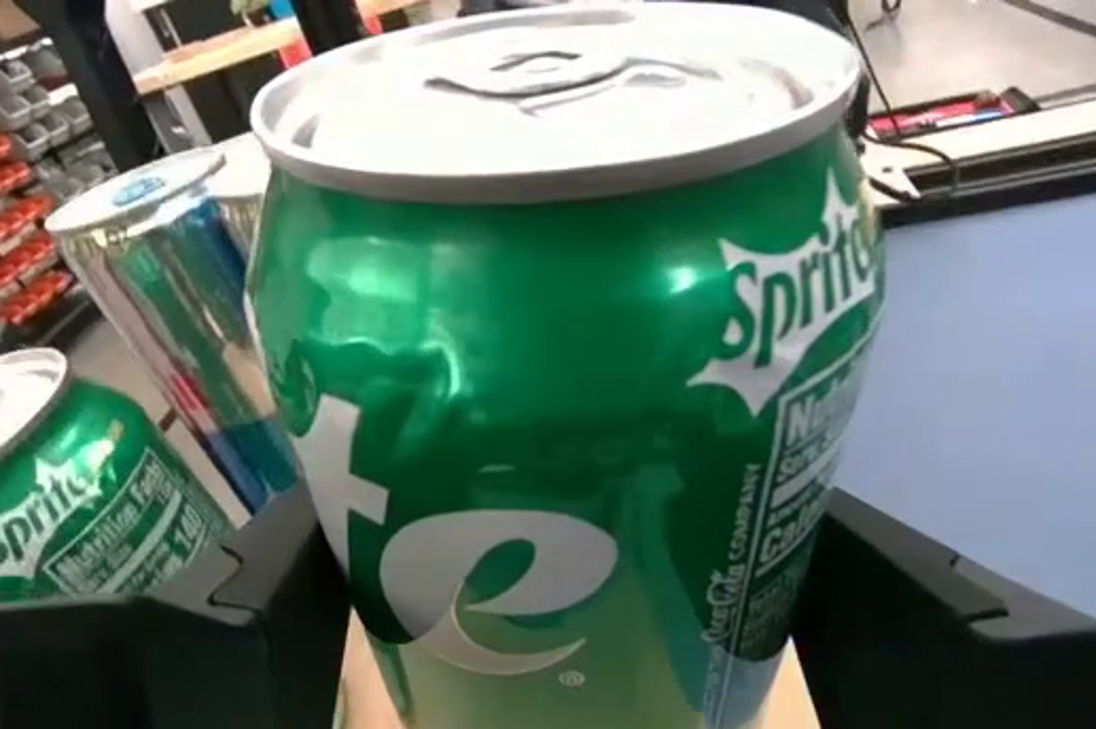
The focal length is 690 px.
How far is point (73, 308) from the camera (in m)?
3.512
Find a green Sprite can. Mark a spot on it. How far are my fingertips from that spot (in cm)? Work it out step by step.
Where the fingertips would meet: pixel (573, 503), depth ≈ 10.9 cm
Green Sprite can: pixel (564, 285), depth ≈ 5.6 cm
Forward = object depth - fingertip depth = 5.6 - 10.9 = -5.3 cm
Right of the fingertips ≈ -0.6 cm
Down from the fingertips ≈ -2.7 cm
Total distance = sqrt(forward^2 + right^2 + down^2) = sqrt((-5.3)^2 + (-0.6)^2 + (-2.7)^2) = 6.0 cm
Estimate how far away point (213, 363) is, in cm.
20.0
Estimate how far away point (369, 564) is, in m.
0.072
